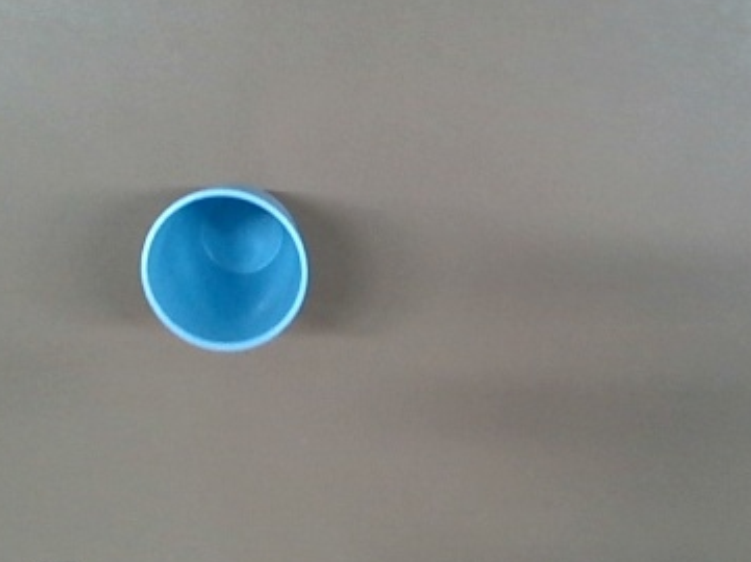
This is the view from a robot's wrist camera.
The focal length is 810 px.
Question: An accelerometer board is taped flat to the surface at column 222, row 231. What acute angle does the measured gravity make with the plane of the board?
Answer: 84°

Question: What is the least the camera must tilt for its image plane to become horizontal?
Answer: 14°

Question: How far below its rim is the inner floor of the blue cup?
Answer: 8.2 centimetres

